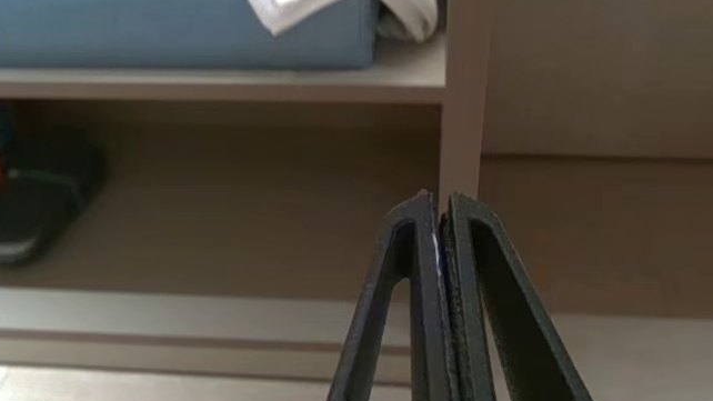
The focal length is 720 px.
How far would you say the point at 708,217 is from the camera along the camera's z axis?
44.95 inches

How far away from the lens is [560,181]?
48.44 inches

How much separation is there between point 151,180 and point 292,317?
1.290 ft

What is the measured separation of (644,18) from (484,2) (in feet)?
2.101

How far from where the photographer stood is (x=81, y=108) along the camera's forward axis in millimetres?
1261

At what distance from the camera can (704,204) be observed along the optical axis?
3.826 feet

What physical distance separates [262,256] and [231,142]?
300mm

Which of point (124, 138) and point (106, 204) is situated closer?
point (106, 204)

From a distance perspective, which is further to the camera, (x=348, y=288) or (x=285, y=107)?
(x=285, y=107)

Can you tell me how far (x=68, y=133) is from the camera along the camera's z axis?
116.5cm

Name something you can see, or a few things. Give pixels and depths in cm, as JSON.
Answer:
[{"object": "raised floor board", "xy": [128, 312], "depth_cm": 94.4}]

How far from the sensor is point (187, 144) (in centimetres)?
124.9

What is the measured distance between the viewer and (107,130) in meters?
1.283

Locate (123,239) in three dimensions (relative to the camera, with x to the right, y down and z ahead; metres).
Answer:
(-0.335, 0.057, 1.060)

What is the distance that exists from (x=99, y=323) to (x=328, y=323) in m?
0.293

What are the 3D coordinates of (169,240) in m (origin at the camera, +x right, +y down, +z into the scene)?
(-0.268, 0.058, 1.056)

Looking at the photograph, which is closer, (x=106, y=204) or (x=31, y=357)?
(x=31, y=357)

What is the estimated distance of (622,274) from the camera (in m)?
1.051
